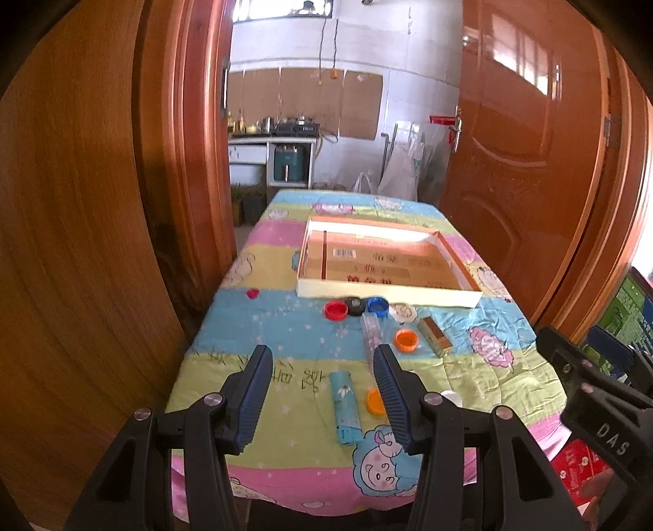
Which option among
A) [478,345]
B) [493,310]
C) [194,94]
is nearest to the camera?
[194,94]

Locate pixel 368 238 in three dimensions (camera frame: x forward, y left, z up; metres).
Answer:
(0.510, -0.092, 0.097)

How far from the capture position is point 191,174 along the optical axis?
0.256 m

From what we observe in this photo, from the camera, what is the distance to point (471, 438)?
6.0cm

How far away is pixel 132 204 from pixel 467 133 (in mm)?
1234

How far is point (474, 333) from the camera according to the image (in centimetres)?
32.2

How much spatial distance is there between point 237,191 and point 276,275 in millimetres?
1876

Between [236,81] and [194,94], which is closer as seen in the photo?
[194,94]

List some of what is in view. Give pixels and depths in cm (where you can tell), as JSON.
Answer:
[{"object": "shallow cardboard tray", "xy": [384, 294], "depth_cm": 35.5}, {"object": "clear tube", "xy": [370, 331]}, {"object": "small gold box", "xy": [434, 336], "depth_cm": 29.7}, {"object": "patterned flat case", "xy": [345, 409], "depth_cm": 22.4}, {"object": "orange cap", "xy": [406, 339], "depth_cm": 30.5}]

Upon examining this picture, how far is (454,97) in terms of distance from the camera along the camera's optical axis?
5.276 feet

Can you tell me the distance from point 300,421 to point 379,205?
25.53 inches

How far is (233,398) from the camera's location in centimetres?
7.7

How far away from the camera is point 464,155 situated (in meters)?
0.904

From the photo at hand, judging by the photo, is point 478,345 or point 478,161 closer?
point 478,345

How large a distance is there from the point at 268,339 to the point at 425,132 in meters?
2.311

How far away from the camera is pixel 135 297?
0.189 meters

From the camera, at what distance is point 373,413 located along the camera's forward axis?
0.228 metres

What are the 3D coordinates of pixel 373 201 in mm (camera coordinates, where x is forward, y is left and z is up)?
(740, -152, 261)
